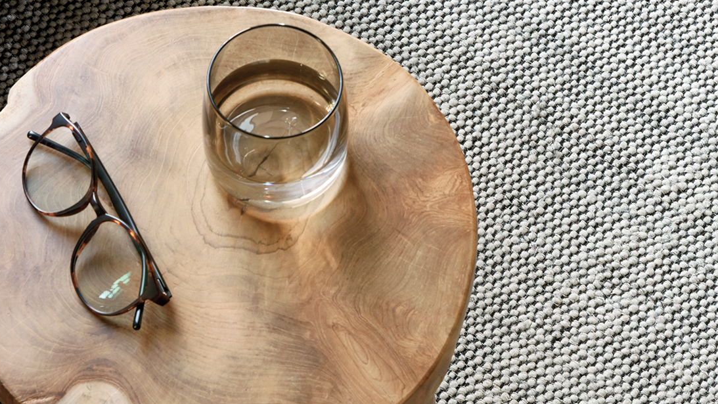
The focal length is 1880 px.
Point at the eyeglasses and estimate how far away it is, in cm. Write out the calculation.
Location: (107, 237)
Edges: (44, 132), (141, 324)
Span in the image = √((141 − 44)² + (324 − 132)²) = 215 px
Actual span ≈ 13.2 cm
Distance from the camera = focal length × actual span ÷ span in the image = 1880 × 13.2 ÷ 215 = 115.4 cm
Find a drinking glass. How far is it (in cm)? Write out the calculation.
Location: (275, 117)
Edges: (274, 24), (276, 209)
Span in the image = √((276 − 274)² + (209 − 24)²) = 185 px
Actual span ≈ 11.5 cm
Distance from the camera = focal length × actual span ÷ span in the image = 1880 × 11.5 ÷ 185 = 116.9 cm
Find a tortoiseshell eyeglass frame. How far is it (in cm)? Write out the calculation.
Location: (102, 216)
Edges: (52, 119), (141, 324)
Span in the image = √((141 − 52)² + (324 − 119)²) = 223 px
Actual span ≈ 13.6 cm
Distance from the camera = focal length × actual span ÷ span in the image = 1880 × 13.6 ÷ 223 = 114.7 cm
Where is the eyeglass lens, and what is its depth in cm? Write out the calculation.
Location: (56, 174)
Edges: (53, 212), (58, 128)
Span in the image = √((58 − 53)² + (212 − 128)²) = 84 px
Actual span ≈ 5.3 cm
Distance from the camera = focal length × actual span ÷ span in the image = 1880 × 5.3 ÷ 84 = 118.6 cm
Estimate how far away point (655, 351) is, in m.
1.535
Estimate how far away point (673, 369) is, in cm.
152.8
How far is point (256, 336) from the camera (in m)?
1.136
